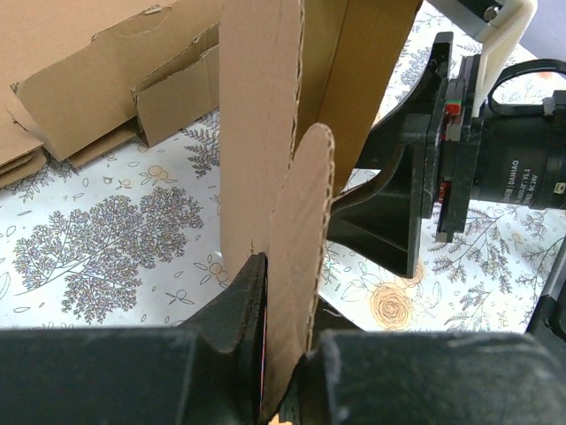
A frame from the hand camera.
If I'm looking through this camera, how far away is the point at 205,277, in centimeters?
approximately 28.1 cm
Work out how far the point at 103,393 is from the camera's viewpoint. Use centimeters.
approximately 2.9 cm
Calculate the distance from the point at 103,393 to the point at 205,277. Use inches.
approximately 10.2 in
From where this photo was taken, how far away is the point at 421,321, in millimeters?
approximately 313 mm
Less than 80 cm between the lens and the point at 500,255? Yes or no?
yes
